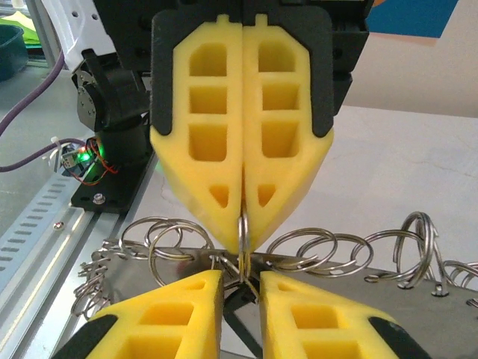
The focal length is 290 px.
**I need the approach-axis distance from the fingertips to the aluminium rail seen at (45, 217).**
20.9cm

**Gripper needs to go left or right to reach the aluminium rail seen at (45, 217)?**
left

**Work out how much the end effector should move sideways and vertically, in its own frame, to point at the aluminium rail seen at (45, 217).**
left 22.5cm, down 11.7cm

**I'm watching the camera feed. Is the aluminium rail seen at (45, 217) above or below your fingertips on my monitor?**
above

